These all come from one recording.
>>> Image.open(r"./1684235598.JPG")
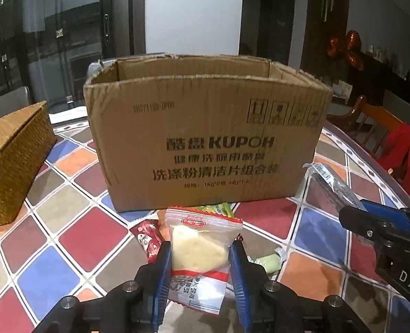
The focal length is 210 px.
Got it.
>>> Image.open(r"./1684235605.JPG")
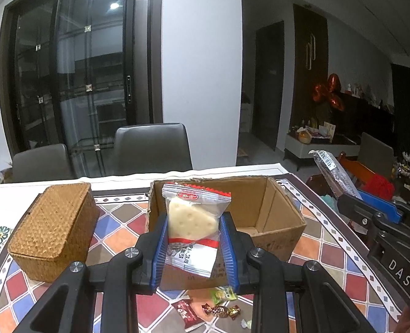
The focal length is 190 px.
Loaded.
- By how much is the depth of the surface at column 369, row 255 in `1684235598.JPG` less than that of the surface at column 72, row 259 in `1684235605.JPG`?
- 7.1 cm
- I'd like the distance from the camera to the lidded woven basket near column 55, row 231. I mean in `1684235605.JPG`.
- About 26.6 cm
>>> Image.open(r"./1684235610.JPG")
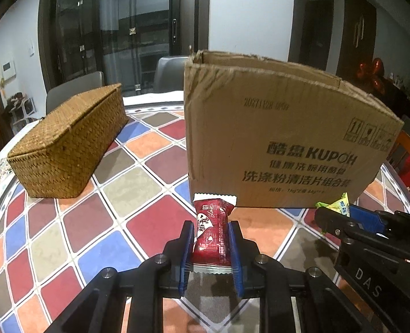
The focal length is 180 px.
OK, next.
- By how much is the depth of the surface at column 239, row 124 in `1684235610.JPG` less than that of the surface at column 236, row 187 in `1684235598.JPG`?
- 11.0 cm
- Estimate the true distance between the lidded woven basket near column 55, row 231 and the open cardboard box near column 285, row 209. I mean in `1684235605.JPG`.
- About 43.9 cm
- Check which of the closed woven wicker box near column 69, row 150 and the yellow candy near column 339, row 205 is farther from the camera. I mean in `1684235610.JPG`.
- The closed woven wicker box
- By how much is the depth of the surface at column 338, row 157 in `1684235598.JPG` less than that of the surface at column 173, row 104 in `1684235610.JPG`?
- 9.7 cm
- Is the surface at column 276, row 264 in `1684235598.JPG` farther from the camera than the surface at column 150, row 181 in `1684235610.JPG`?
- No
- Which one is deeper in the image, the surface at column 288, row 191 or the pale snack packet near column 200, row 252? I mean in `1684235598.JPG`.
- The surface at column 288, row 191
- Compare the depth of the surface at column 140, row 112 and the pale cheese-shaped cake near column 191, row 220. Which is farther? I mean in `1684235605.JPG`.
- The surface at column 140, row 112
